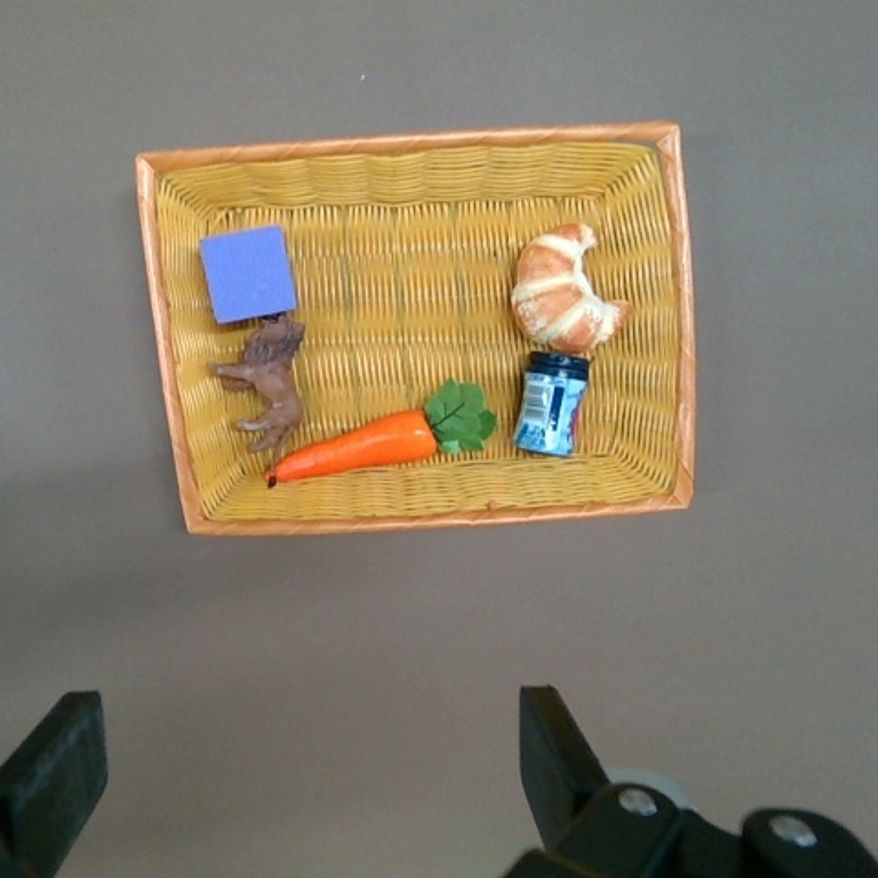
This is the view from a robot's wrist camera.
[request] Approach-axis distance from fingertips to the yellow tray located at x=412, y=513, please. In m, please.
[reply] 0.371
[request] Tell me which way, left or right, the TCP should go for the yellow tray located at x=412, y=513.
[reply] right
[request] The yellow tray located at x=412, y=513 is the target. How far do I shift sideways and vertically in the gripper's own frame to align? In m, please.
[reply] 0.053 right, 0.037 down
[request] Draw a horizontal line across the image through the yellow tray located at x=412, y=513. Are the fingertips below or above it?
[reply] below
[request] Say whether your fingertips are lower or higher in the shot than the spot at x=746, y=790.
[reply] higher
